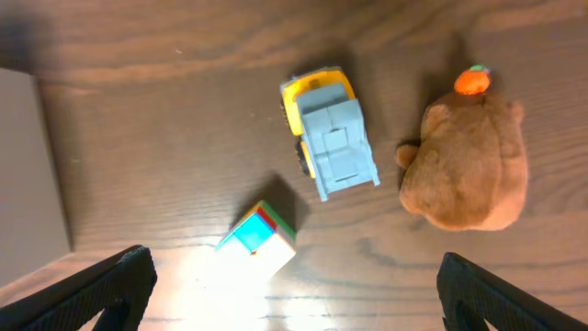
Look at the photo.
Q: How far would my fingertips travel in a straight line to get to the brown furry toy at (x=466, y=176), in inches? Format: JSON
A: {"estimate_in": 6.6}
